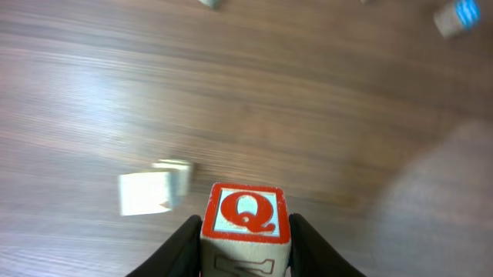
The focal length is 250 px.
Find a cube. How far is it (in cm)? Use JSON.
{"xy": [245, 234], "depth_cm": 8.0}
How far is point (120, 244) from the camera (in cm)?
29.3
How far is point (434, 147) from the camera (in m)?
0.346
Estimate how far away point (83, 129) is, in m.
0.290
